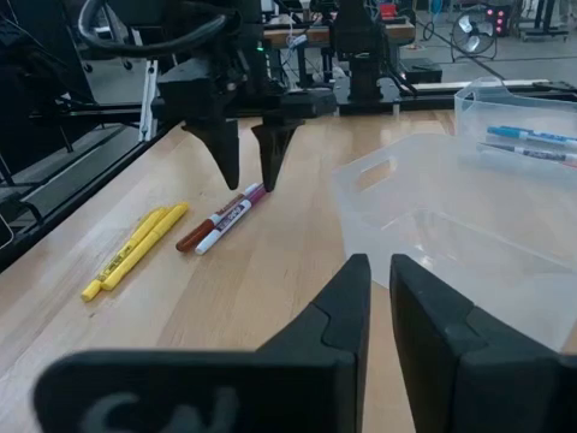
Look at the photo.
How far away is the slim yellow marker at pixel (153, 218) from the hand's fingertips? 36.2 cm
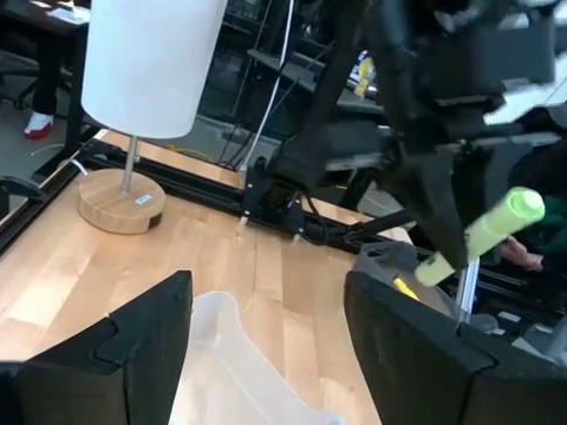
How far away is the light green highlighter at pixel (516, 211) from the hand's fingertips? 18.0 cm
